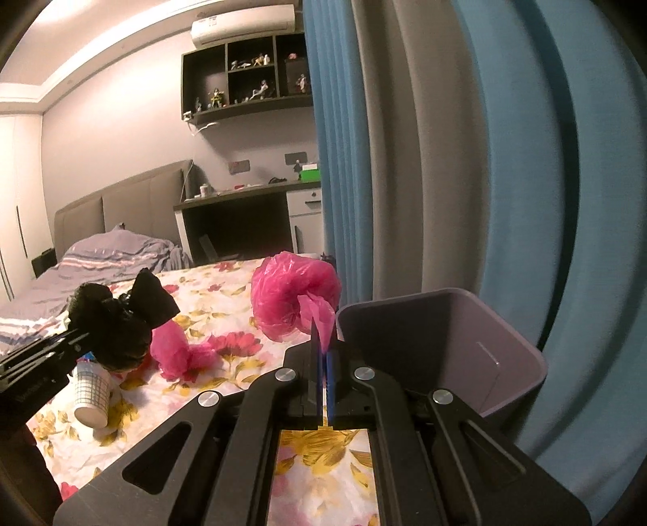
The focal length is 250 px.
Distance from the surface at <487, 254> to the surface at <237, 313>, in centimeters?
44.2 centimeters.
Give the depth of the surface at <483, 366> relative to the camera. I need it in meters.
0.310 meters.
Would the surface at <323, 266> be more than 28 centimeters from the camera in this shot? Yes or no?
No.
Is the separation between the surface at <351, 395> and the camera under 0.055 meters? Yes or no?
No.
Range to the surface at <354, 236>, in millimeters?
818 millimeters.
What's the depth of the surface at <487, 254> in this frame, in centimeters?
31.2 centimeters.
